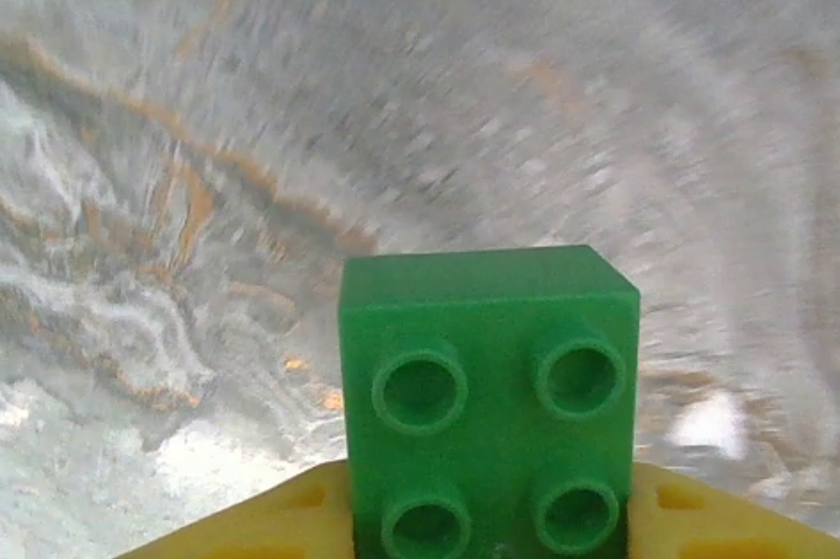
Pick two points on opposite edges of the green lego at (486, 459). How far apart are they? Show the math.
True size ≈ 2.9 cm
Endpoints: (350, 459), (631, 459)
Apparent size = 631 - 350 = 281 px
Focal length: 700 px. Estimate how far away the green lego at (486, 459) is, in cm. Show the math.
Distance = focal length × true size / apparent size = 700 × 2.9 / 281 = 7.2 cm
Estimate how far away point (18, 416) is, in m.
0.15
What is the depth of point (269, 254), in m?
0.15
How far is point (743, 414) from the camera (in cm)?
17.8
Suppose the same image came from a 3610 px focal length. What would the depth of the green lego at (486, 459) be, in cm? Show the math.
Distance = focal length × true size / apparent size = 3610 × 2.9 / 281 = 37.3 cm
